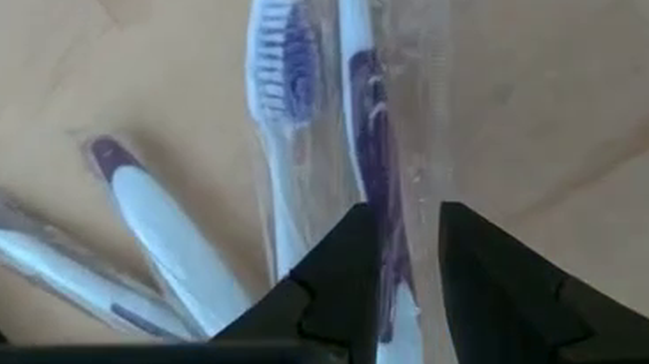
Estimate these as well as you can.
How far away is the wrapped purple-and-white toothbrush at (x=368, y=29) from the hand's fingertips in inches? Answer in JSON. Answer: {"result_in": 1.6}
